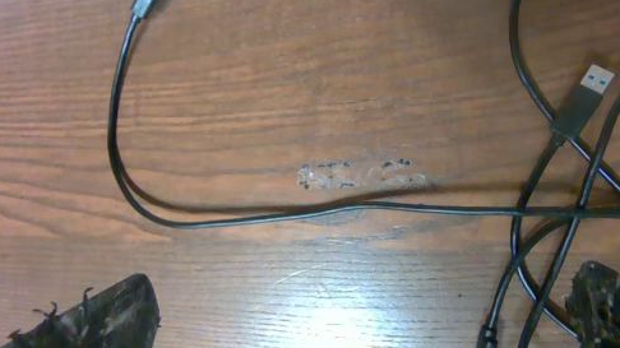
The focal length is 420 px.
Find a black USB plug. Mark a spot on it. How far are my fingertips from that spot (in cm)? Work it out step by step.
Where the fingertips would meet: at (351, 313), depth ≈ 9.5 cm
Black USB plug: at (575, 112), depth ≈ 22.8 cm
Ahead = object depth - fingertip depth = 22.8 - 9.5 = 13.3 cm
Right of the fingertips ≈ 12.4 cm
Down from the fingertips ≈ -6.2 cm
Total distance = √(ahead² + right² + down²) = √(13.3² + 12.4² + (-6.2)²) = 19.2 cm
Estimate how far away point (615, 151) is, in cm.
22.5
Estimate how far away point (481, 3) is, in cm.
24.4
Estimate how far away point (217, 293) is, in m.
0.29
